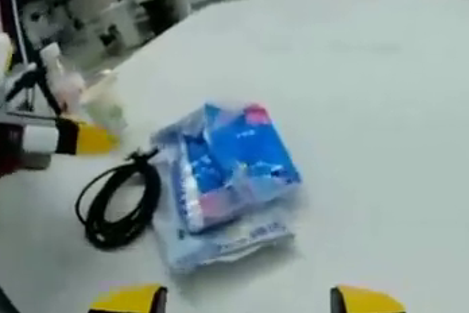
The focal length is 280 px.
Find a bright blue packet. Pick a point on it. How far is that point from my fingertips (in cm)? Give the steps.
Where the fingertips would meet: pixel (263, 269), depth ≈ 12.8 cm
Bright blue packet: pixel (229, 159), depth ≈ 26.0 cm
Ahead = object depth - fingertip depth = 26.0 - 12.8 = 13.2 cm
Right of the fingertips ≈ -2.1 cm
Down from the fingertips ≈ -5.0 cm
Straight-line distance = √(ahead² + right² + down²) = √(13.2² + (-2.1)² + (-5.0)²) = 14.3 cm
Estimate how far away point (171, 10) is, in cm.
293.3
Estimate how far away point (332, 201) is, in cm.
23.7
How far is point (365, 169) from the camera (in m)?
0.25
